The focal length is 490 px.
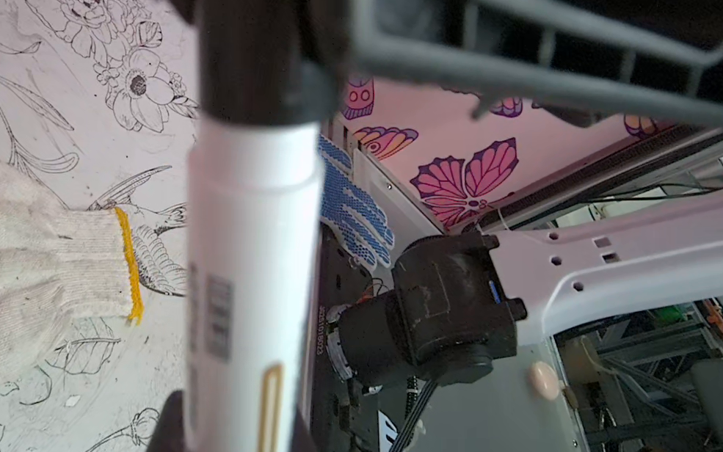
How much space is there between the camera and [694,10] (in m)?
0.077

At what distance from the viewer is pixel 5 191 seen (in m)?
0.245

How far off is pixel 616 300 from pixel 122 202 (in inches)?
12.94

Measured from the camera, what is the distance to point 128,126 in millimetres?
352

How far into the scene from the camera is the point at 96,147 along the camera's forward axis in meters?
0.318

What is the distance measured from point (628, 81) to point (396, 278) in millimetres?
346

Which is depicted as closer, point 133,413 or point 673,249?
point 133,413

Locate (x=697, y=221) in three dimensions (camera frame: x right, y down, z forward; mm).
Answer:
(203, -8, 386)

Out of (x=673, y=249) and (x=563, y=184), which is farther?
(x=563, y=184)

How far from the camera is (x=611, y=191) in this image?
0.758 meters

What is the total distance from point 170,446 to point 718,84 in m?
0.096

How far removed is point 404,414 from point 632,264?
239 mm

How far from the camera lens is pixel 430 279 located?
0.397 metres

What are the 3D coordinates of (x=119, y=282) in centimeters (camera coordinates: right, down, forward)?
(-15.3, 3.5, 29.5)

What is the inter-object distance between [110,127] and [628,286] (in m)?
0.363

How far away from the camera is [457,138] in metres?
0.713

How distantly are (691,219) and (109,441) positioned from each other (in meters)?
0.379

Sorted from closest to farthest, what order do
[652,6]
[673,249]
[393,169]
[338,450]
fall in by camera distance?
[652,6] < [673,249] < [338,450] < [393,169]

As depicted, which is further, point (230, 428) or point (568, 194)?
point (568, 194)

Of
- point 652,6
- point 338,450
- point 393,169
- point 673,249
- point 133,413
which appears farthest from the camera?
point 393,169

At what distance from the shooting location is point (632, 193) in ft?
2.496

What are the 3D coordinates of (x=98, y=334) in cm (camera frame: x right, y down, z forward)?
(-15.5, 6.1, 27.6)

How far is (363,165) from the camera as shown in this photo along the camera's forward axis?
26.65 inches
